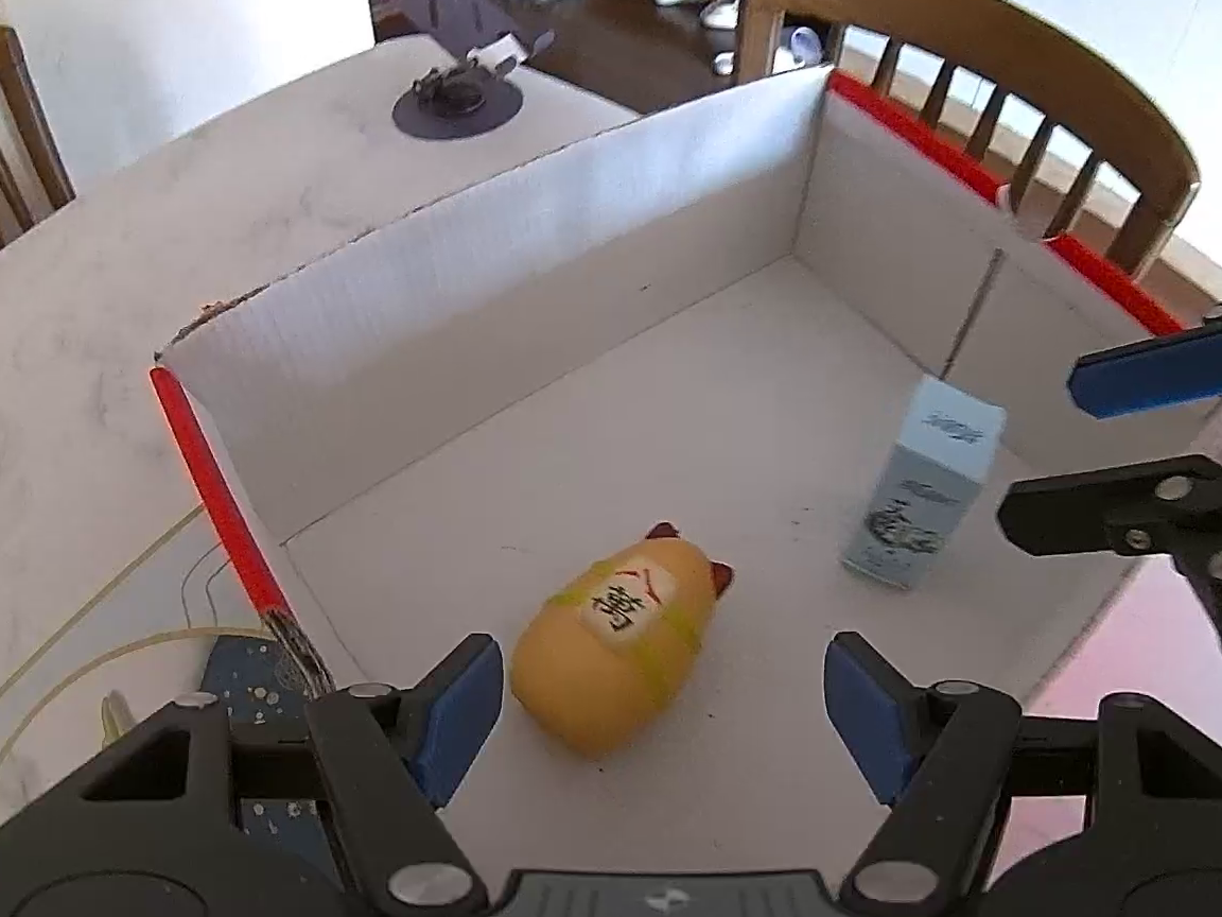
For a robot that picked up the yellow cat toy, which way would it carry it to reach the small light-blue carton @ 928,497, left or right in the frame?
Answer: right
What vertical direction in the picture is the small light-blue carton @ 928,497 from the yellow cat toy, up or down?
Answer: up
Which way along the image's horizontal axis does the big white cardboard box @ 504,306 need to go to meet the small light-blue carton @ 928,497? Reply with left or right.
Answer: right
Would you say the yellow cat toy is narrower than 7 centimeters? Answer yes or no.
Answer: yes
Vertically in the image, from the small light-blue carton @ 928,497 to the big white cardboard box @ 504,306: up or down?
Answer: up
